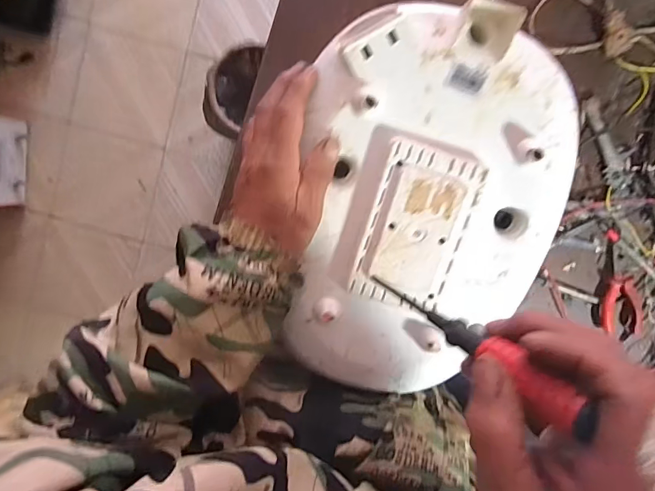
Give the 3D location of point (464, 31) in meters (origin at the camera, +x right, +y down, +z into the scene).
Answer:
(0.105, -0.163, 0.330)

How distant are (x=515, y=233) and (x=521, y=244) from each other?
0.012 m

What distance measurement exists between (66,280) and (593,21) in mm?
1381

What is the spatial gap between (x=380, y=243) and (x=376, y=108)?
10.7cm

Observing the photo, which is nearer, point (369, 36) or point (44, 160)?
point (369, 36)

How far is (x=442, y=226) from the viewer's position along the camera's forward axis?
0.353 metres

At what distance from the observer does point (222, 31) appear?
121.3 cm

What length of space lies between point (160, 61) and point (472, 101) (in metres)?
1.120

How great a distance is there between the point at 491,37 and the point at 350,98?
118 mm

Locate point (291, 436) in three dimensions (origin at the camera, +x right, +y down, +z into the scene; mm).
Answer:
(-30, 159, 367)

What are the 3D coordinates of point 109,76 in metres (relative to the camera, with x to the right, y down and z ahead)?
(-0.609, -0.472, 1.206)

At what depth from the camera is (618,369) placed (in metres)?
0.161

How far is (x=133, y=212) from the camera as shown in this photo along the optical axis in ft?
4.167

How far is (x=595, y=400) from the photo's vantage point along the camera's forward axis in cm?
16.4

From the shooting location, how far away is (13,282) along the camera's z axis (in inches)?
50.97

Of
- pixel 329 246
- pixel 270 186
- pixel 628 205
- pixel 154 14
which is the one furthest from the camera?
pixel 154 14

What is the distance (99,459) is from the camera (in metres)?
0.255

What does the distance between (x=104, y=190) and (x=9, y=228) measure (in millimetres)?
285

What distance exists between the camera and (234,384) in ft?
1.087

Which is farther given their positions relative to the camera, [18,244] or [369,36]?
[18,244]

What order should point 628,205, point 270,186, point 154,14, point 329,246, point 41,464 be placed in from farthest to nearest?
point 154,14, point 628,205, point 329,246, point 270,186, point 41,464

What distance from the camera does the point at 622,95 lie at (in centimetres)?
54.5
